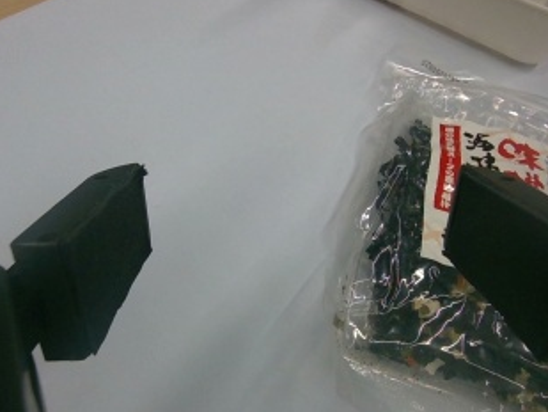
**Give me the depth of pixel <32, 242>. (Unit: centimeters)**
6.6 cm from the camera.

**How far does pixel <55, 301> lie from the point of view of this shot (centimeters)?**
It's about 6.8 cm away.

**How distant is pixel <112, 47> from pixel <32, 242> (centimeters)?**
Around 27.9 cm, point to point.

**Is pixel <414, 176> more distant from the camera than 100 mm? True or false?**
True.

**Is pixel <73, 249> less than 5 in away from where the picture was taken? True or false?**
True.

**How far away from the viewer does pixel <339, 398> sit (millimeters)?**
It's 182 mm away.

